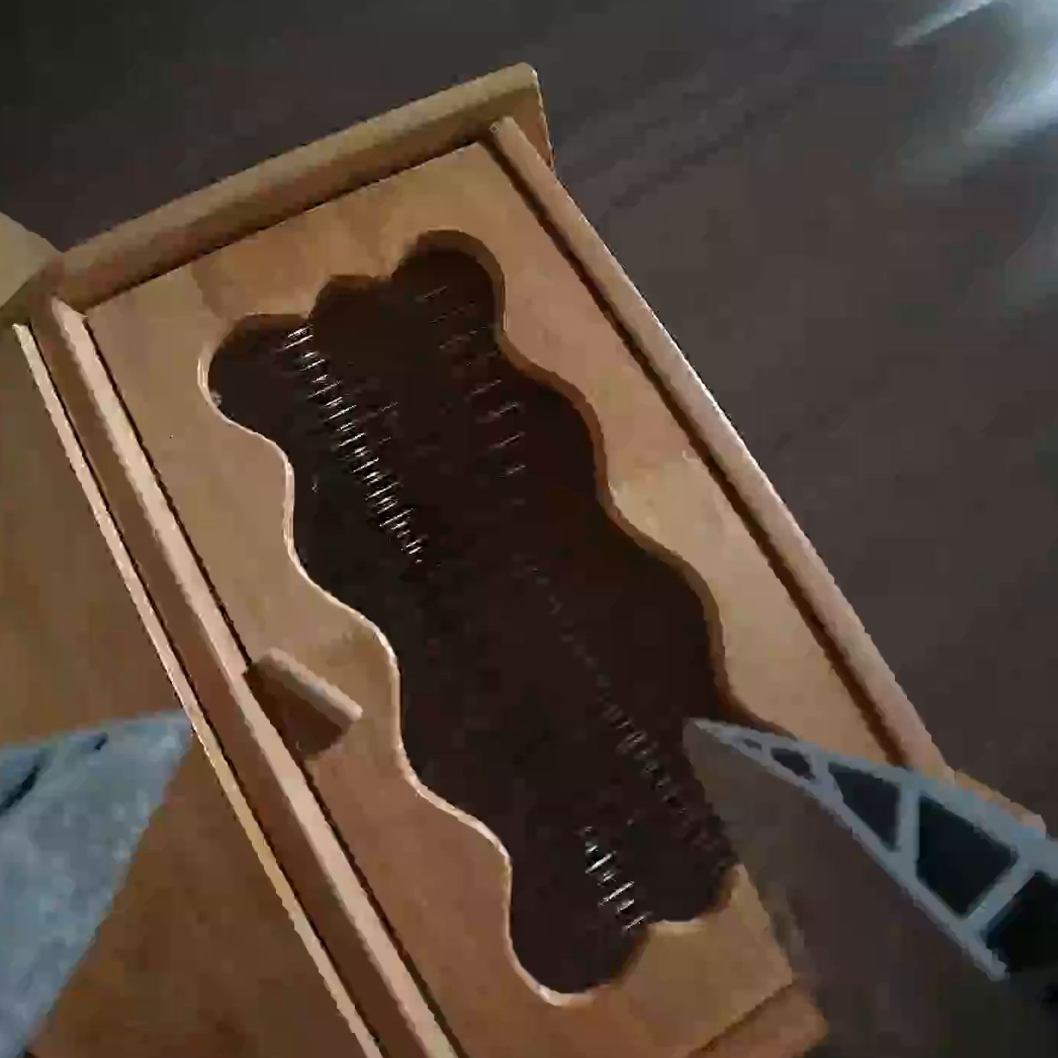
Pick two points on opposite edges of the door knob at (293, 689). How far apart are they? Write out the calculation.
Real span ~ 4.1 cm
Opposite edges: (265, 652), (335, 743)
Apparent span = sqrt((335 - 265)**2 + (743 - 652)**2) = 115 px
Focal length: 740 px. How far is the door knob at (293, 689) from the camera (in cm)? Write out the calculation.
Depth = focal length * real span / apparent span = 740 * 4.1 / 115 = 26.4 cm
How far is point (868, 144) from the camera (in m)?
1.106
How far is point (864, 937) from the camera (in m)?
0.069
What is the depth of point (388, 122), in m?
0.315
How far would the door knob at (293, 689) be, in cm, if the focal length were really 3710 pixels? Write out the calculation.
Depth = focal length * real span / apparent span = 3710 * 4.1 / 115 = 132.3 cm
